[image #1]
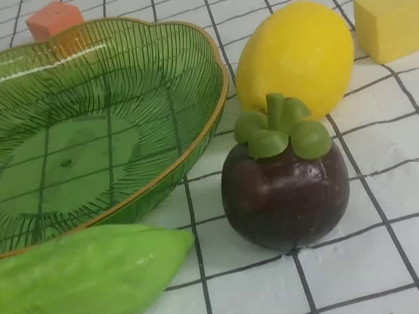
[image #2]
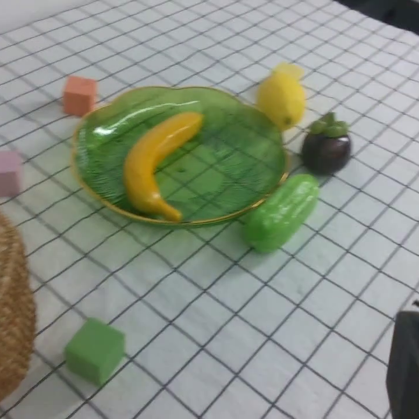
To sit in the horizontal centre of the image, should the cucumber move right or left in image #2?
Left.
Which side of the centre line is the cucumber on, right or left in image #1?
Left.
